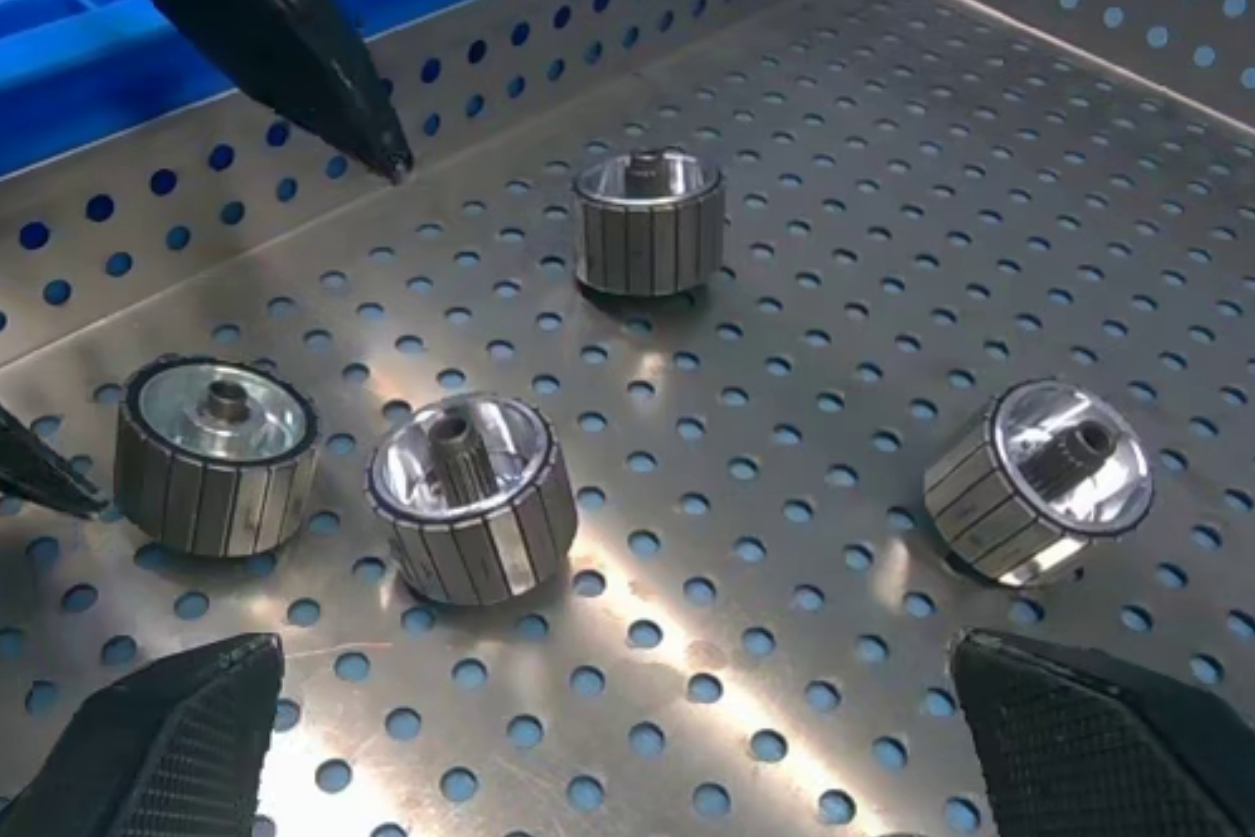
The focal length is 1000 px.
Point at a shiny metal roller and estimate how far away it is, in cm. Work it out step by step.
Pixel: (648, 210)
Endpoints: (575, 223), (724, 223)
Span in the image = 724 − 575 = 149 px
Physical span ≈ 3.9 cm
Distance from the camera = focal length × physical span / span in the image = 1000 × 3.9 / 149 = 26.2 cm
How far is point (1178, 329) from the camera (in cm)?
27.3
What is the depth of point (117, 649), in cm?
19.9
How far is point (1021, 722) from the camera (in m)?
0.089
